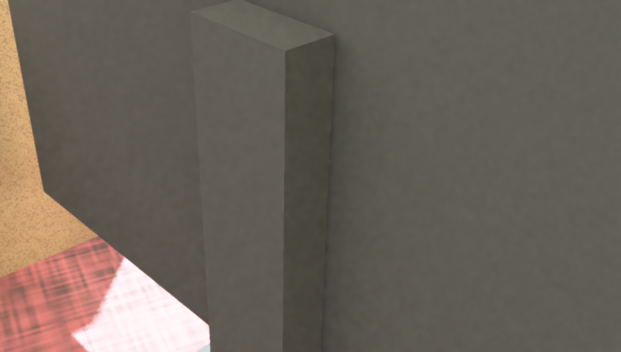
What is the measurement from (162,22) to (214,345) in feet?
0.538

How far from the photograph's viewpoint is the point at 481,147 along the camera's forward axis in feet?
0.808

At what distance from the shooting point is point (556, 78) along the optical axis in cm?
21.8

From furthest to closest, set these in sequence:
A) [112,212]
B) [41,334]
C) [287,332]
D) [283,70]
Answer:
[41,334]
[112,212]
[287,332]
[283,70]

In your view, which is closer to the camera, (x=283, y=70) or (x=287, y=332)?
(x=283, y=70)

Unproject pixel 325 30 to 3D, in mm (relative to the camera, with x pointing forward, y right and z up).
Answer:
(280, 6, 55)

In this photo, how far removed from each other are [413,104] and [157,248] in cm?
24.0

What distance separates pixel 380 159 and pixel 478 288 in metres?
0.060

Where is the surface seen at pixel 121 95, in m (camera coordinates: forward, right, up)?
(0.415, -0.106, 0.045)

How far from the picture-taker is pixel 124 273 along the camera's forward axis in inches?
23.38

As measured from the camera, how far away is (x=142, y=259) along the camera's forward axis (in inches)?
18.56

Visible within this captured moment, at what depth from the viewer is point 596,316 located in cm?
23.7

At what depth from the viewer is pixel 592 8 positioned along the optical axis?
0.664 feet

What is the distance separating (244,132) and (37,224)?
356 mm

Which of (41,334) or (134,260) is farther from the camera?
(41,334)

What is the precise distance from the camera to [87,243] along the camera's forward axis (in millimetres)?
628

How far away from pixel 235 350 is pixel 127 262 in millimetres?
266

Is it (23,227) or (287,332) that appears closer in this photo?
(287,332)

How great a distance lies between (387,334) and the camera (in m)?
0.317

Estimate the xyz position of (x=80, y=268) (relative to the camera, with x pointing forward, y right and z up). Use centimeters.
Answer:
(59.8, -18.5, -7.5)

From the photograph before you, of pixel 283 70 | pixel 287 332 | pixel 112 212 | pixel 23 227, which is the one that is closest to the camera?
pixel 283 70

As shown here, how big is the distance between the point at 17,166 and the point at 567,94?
0.451m

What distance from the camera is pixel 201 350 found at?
1.669 feet
